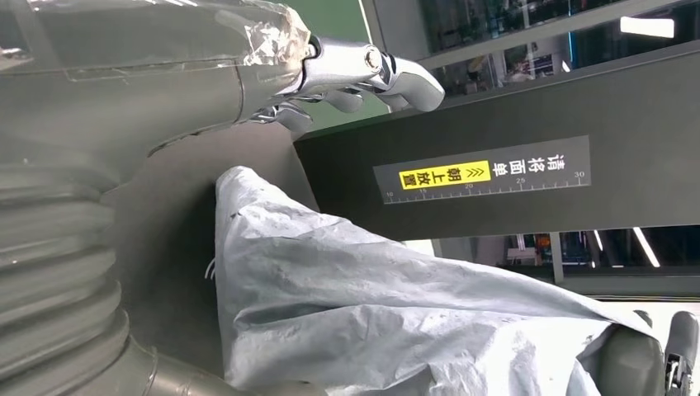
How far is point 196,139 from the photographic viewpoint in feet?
0.95

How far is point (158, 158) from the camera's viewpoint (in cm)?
25.7
